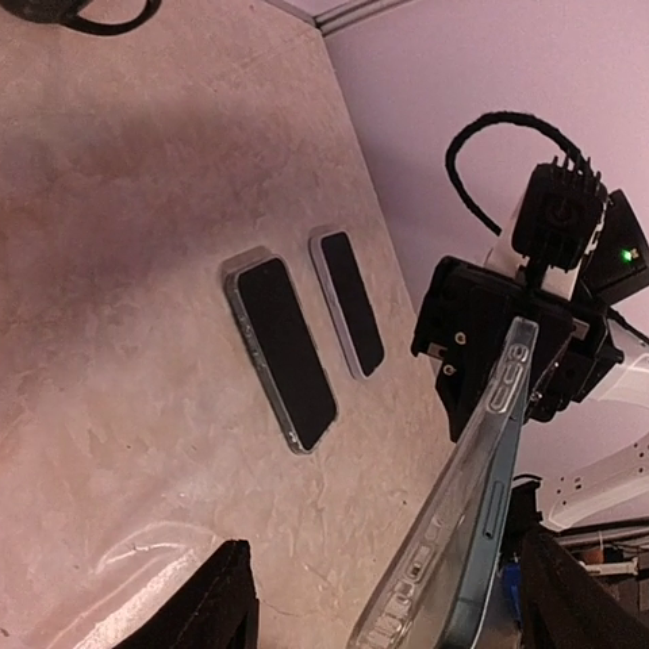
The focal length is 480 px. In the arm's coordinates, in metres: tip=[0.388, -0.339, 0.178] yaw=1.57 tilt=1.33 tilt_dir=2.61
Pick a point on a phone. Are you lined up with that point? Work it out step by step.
Phone: at (258, 284)
Where the gripper would land, going straight down: (38, 534)
Gap right in the picture ≈ 0.116 m
Gap up in the picture ≈ 0.200 m
Picture right, in the arm's axes = (cos(yaw), sin(yaw)) = (cos(1.57), sin(1.57)) = (0.001, 1.000)
Picture up, in the arm's axes = (-sin(yaw), cos(yaw)) = (-1.000, 0.001)
Move = gap right * picture right + gap up * picture up = 0.116 * (0.001, 1.000) + 0.200 * (-1.000, 0.001) = (-0.200, 0.116) m
New position = tip + move = (0.388, -0.339) + (-0.200, 0.116) = (0.188, -0.223) m
Length of the move = sqrt((-0.200)^2 + 0.116^2) = 0.231 m
Lined up (within 0.02 m)? 0.231 >= 0.02, so no
